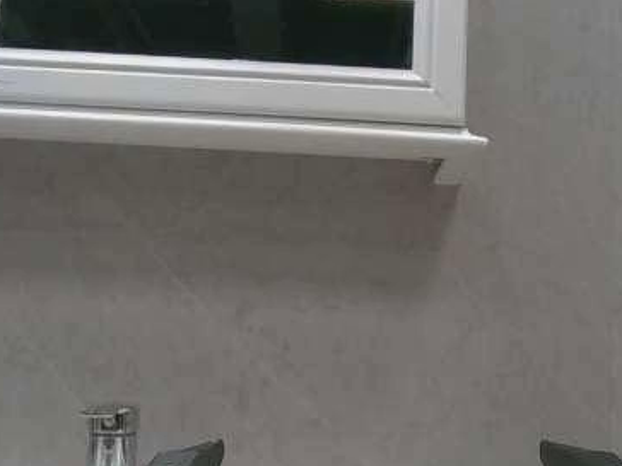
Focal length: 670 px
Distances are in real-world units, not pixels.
Going straight from the spot at pixel (511, 120) to the spot at pixel (337, 58) covers 20.9 cm.
The distance between the lens and the spot at pixel (412, 287) is 68.4 cm.
Seen from the camera, the spot at pixel (209, 277) lies at a depth of 69.3 cm.
The image puts the spot at pixel (511, 120) at a depth of 71.6 cm.
